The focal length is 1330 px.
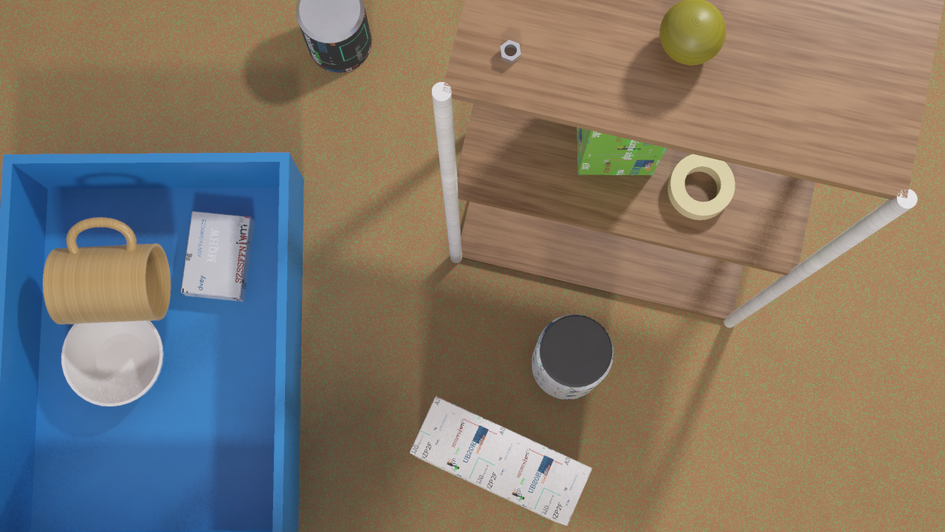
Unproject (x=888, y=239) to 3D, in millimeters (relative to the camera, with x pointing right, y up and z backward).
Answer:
(468, 30, -1494)

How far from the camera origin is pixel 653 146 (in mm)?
1087

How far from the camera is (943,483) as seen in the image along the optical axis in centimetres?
144.7

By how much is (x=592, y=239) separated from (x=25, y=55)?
688mm

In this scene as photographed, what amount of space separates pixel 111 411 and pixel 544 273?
1.644ft

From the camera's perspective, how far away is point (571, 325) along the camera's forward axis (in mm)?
1332

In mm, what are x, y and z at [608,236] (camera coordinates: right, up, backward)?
(152, 33, -1485)

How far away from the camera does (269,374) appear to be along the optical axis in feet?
4.814

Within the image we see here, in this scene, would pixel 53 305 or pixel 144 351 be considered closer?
pixel 53 305

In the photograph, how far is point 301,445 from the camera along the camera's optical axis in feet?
4.780

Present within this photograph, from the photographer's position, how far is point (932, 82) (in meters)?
1.525

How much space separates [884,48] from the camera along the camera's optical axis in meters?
0.885

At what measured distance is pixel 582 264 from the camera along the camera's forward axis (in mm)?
1479

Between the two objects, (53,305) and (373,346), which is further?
(373,346)

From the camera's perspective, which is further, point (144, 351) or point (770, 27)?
point (144, 351)

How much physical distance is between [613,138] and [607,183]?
0.404ft

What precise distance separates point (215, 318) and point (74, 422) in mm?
189

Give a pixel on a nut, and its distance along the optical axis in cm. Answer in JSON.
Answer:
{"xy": [510, 45], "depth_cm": 88.2}
